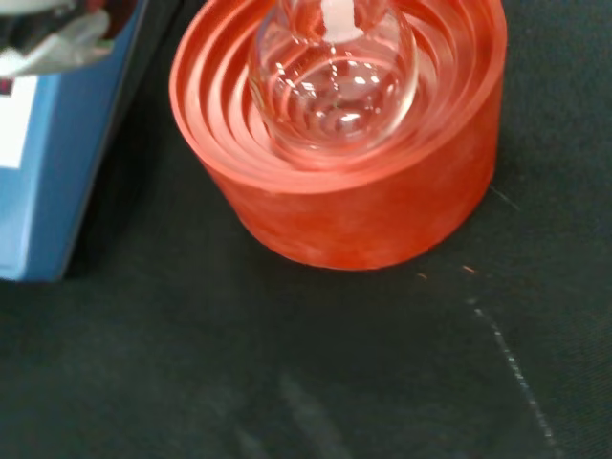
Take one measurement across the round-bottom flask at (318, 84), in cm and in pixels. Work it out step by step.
Physical size ≈ 4.8 cm
Opposite edges: (250, 84), (417, 84)
Size in the image = 417 - 250 = 167 px
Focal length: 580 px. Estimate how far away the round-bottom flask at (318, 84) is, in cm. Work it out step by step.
Distance = focal length × physical size / size in the image = 580 × 4.8 / 167 = 16.7 cm
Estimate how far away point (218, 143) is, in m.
0.165
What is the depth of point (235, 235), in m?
0.199
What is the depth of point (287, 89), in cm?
16.4
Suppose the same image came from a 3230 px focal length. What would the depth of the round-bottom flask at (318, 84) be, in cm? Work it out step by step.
Distance = focal length × physical size / size in the image = 3230 × 4.8 / 167 = 92.8 cm
